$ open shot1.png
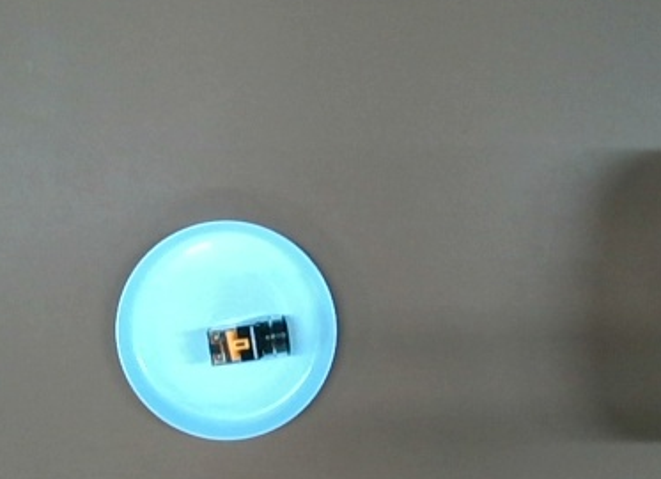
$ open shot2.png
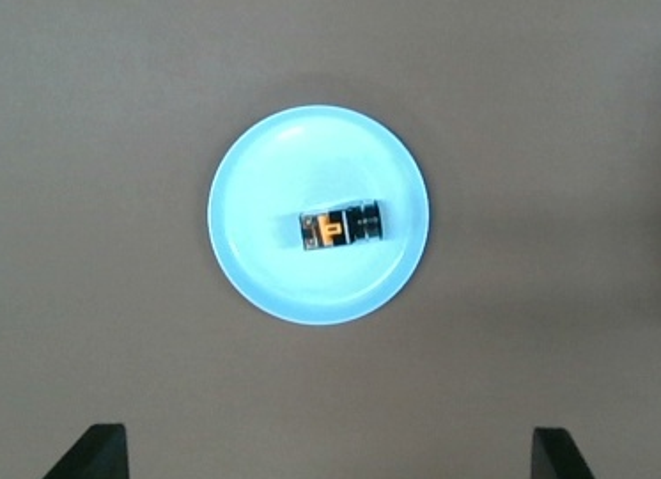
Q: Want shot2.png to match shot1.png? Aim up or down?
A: up
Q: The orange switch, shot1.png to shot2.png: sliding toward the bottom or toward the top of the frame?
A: toward the top
